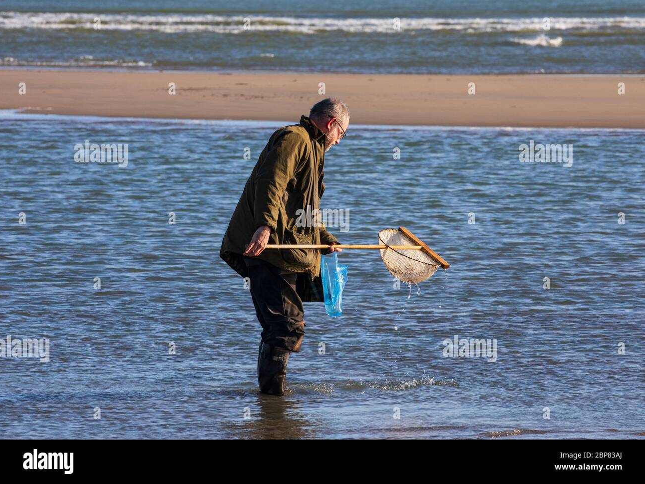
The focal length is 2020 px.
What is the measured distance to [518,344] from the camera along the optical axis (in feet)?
41.4

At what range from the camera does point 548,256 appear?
16.9m

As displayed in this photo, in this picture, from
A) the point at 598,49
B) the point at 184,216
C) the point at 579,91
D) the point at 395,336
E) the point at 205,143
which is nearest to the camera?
the point at 395,336

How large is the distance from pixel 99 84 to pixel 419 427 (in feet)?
103

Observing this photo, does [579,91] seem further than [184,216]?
Yes

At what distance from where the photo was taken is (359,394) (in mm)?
10937

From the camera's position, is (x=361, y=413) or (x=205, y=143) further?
(x=205, y=143)

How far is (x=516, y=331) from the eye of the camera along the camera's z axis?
1315 centimetres

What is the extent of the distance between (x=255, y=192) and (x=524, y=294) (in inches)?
211

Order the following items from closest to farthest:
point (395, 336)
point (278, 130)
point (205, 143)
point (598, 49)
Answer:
point (278, 130), point (395, 336), point (205, 143), point (598, 49)

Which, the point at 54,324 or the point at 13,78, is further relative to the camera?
the point at 13,78

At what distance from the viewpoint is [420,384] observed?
1127 cm

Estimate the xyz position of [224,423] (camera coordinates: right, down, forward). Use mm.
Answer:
(-485, 895, 9969)

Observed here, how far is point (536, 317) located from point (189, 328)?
2401mm

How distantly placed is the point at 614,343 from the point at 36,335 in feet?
11.9

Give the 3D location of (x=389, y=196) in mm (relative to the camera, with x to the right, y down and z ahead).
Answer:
(712, -485, 21547)

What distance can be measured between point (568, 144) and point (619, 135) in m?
1.92

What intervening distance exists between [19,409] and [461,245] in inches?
311

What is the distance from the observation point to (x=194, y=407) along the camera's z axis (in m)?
10.4

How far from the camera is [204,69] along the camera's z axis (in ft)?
155

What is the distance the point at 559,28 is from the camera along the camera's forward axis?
70812mm

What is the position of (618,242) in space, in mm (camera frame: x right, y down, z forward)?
(2602, 9, 17719)

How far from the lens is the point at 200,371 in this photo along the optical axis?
11.6 meters
